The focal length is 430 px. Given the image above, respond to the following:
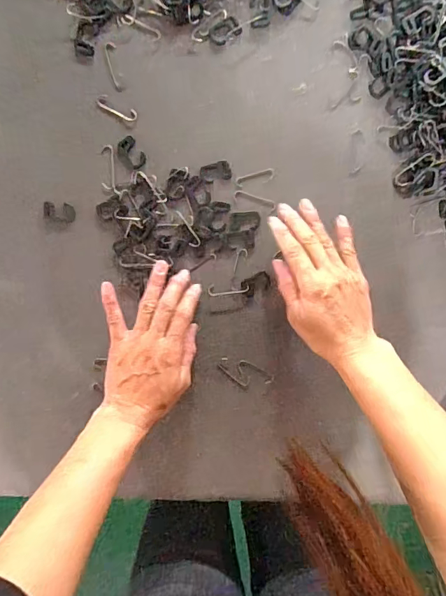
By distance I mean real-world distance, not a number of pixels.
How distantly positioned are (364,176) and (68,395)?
1.236 feet

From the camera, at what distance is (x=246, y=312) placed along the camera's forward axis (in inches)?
17.60

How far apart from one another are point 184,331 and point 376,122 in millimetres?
282

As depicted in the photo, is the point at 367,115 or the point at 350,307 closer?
the point at 350,307

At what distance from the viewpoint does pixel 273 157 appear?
42.9 centimetres

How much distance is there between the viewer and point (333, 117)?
0.43 m

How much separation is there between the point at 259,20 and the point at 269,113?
0.287 feet

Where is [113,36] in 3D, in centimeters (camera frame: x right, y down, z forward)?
(-10.5, -25.2, 41.3)

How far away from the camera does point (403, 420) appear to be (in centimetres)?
32.2

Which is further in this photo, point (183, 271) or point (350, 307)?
point (183, 271)

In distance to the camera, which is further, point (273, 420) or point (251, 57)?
point (273, 420)

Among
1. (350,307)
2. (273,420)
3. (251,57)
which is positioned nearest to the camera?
(350,307)

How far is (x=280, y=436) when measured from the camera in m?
0.46

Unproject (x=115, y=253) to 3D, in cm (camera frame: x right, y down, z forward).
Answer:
(-10.9, -4.5, 43.1)

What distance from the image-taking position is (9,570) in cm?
26.1

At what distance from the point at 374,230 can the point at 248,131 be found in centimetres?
16.3

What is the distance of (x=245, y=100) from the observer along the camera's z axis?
42.1 cm

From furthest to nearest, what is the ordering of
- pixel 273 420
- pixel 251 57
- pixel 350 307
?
pixel 273 420, pixel 251 57, pixel 350 307

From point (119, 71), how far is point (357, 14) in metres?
0.24

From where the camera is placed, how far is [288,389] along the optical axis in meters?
0.46

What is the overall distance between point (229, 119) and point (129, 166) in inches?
4.29

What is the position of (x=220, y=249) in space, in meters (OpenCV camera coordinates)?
(-0.002, -0.050, 0.437)

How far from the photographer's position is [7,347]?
43.9 centimetres
